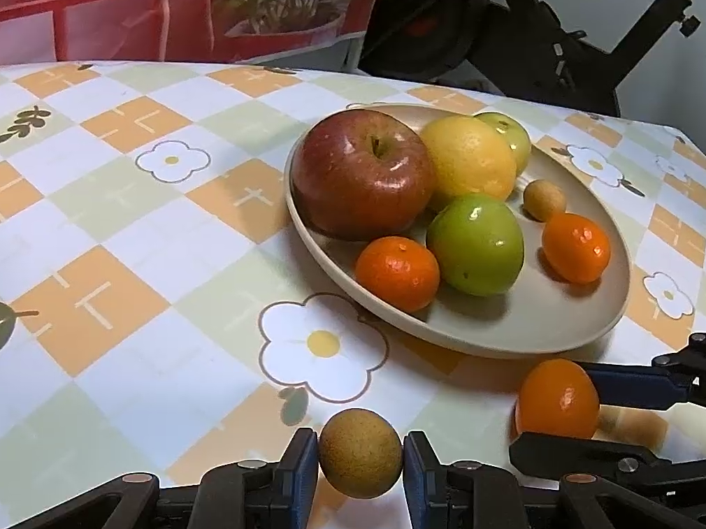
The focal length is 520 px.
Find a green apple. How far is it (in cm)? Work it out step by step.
Position in the image: (474, 238)
Opposite edges: (455, 199), (501, 293)
Apparent span = sqrt((501 - 455)^2 + (293 - 199)^2) = 105 px
Real span: about 4.8 cm
Depth = focal length * real span / apparent span = 520 * 4.8 / 105 = 23.8 cm
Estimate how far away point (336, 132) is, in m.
0.221
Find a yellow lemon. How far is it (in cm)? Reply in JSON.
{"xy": [474, 160], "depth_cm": 24.8}
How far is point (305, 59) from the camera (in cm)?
111.1
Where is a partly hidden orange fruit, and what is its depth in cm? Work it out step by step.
Position in the image: (396, 270)
Opposite edges: (363, 250), (436, 292)
Apparent span = sqrt((436 - 363)^2 + (292 - 250)^2) = 84 px
Real span: about 3.7 cm
Depth = focal length * real span / apparent span = 520 * 3.7 / 84 = 22.9 cm
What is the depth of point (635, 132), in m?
0.477
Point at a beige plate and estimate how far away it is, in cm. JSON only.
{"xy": [544, 314], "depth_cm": 25.9}
